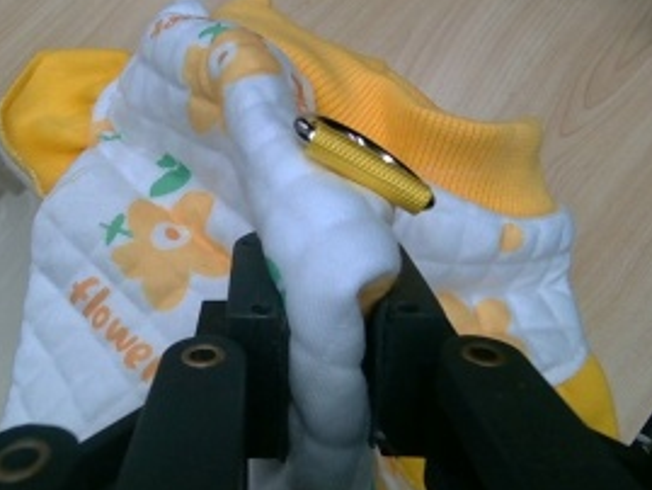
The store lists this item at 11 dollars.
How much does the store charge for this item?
The store charges 11 dollars for it.
Identify whichever of pixel (541,217) and pixel (192,372) lies farther from the camera.
pixel (541,217)
I want to know how far the little flower shirt seen at (161,243) is from the camera. I need it in inches. No need to be exact. Digits only.
4
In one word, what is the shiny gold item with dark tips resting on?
Fabric
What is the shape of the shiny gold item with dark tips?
Long and narrow
I'd like the distance from the camera to pixel (246,263). I need it in inches. No need to be exact. Digits only.
4
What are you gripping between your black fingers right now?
You are gripping a fold of white quilted cloth with a flower print.
